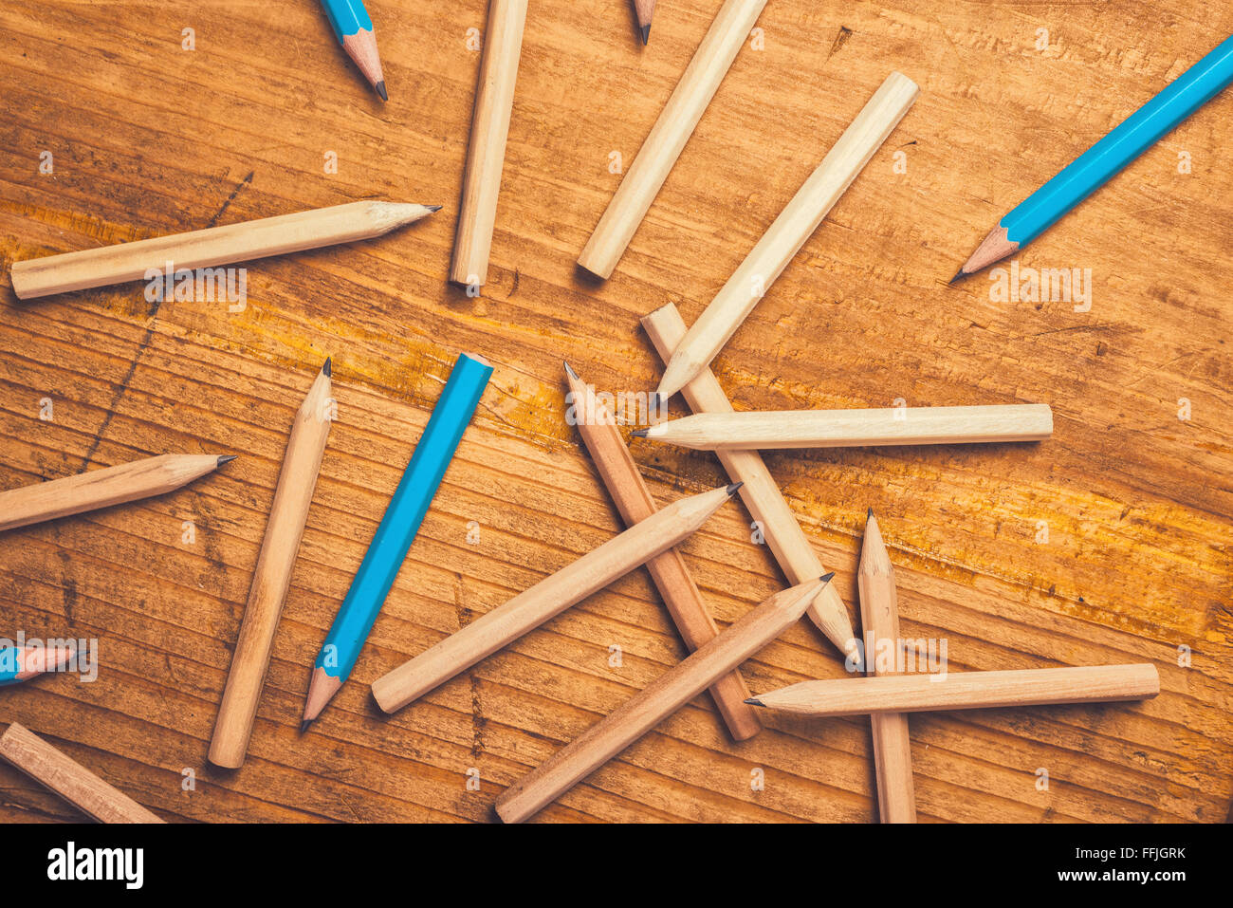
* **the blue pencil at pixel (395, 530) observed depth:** 20.2 cm
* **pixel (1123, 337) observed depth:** 21.0 cm
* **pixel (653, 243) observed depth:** 20.9 cm
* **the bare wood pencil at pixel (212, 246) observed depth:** 20.1 cm
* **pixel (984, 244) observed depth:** 20.6 cm
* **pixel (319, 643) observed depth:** 20.5 cm
